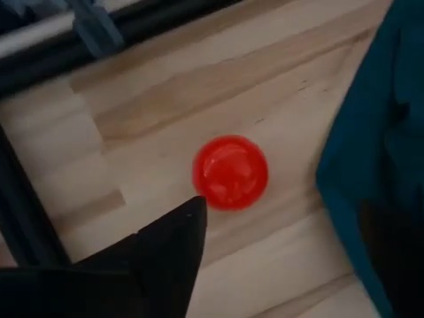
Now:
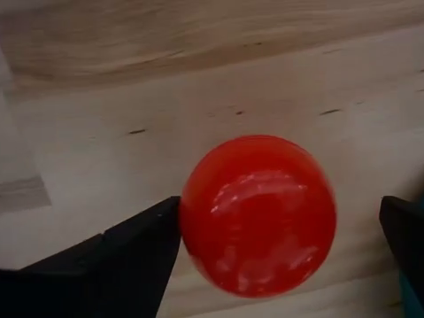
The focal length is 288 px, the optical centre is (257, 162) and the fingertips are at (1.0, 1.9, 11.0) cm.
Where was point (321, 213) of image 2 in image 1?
[256, 161]
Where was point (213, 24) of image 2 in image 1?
[194, 94]
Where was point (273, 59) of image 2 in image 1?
[225, 102]
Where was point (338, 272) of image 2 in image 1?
[298, 211]
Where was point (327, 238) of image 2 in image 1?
[262, 174]
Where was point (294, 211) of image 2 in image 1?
[241, 163]
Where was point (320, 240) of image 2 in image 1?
[258, 176]
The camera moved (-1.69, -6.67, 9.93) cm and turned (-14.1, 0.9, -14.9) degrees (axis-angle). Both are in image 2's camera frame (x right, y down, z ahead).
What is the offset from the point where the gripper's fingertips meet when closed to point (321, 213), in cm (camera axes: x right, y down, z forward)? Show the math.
In image 1: (256, 161)
Lens distortion: small
Corrected for the turn = (256, 161) rotated by (14.1, -0.9, 14.9) degrees = (261, 89)
Disparity in y = 89 − 213 = -124 px
Pixels from centre = 89 − 162 = -73 px
Depth = (focal length × move down − pixels from centre × move ahead) ÷ disparity = (288 × (-6.67) − (-73) × 9.93) ÷ (-124) = (-1920.96 − (-724.89)) ÷ (-124) = -1196.07 ÷ (-124) = 9.6 cm
Right of the camera = (x − centre x) × depth ÷ focal length = (321 − 257) × 9.6 ÷ 288 = 2.1 cm
Down from the camera = (y − centre y) × depth ÷ focal length = (213 − 162) × 9.6 ÷ 288 = 1.7 cm
From the fingertips = (right, down, depth) − fingertips = (2.1, 1.7, 9.6) − (1.0, 1.9, 11.0) = (1.1, -0.2, -1.4) cm
Between the fingers? yes
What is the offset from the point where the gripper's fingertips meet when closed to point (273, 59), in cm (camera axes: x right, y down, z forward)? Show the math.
In image 1: (225, 102)
Lens distortion: small
Corrected for the turn = (225, 102) rotated by (14.1, -0.9, 14.9) degrees = (245, 15)
Disparity in y = 15 − 59 = -44 px
Pixels from centre = 15 − 162 = -147 px
Depth = (focal length × move down − pixels from centre × move ahead) ÷ disparity = (288 × (-6.67) − (-147) × 9.93) ÷ (-44) = (-1920.96 − (-1459.71)) ÷ (-44) = -461.25 ÷ (-44) = 10.5 cm
Right of the camera = (x − centre x) × depth ÷ focal length = (273 − 257) × 10.5 ÷ 288 = 0.6 cm
Down from the camera = (y − centre y) × depth ÷ focal length = (59 − 162) × 10.5 ÷ 288 = -3.8 cm
From the fingertips = (right, down, depth) − fingertips = (0.6, -3.8, 10.5) − (1.0, 1.9, 11.0) = (-0.4, -5.7, -0.5) cm
Between the fingers? no
